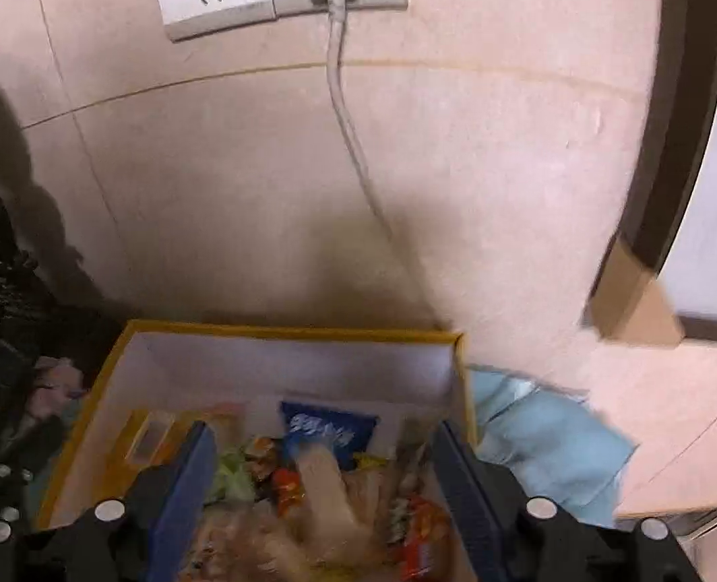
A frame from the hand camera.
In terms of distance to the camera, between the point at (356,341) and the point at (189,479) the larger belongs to the point at (356,341).
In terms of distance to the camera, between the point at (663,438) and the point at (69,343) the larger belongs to the point at (663,438).
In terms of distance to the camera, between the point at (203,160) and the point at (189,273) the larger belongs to the point at (189,273).
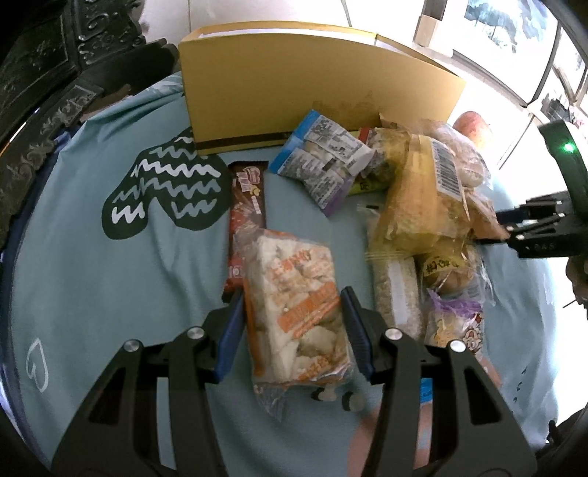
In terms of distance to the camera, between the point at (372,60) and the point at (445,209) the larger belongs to the point at (372,60).
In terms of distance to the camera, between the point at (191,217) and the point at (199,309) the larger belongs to the point at (191,217).
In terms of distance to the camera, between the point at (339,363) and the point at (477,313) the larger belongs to the point at (477,313).
